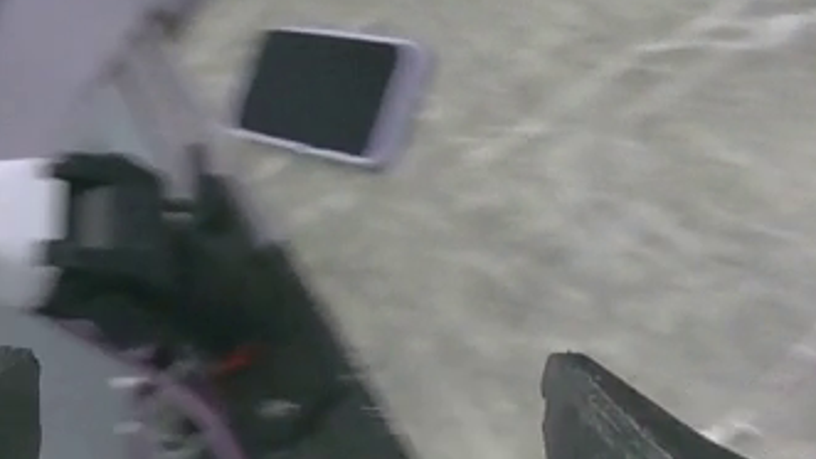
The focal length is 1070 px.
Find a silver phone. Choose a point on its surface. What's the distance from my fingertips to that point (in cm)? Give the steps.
Where the fingertips would meet: at (288, 366), depth ≈ 14.9 cm
Silver phone: at (336, 82), depth ≈ 64.0 cm
Forward = object depth − fingertip depth = 64.0 − 14.9 = 49.1 cm
Right of the fingertips ≈ 1.0 cm
Down from the fingertips ≈ -10.8 cm
Straight-line distance = √(forward² + right² + down²) = √(49.1² + 1.0² + (-10.8)²) = 50.3 cm
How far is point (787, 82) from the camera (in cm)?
45.5
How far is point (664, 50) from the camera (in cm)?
50.2
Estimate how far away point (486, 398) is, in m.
0.511
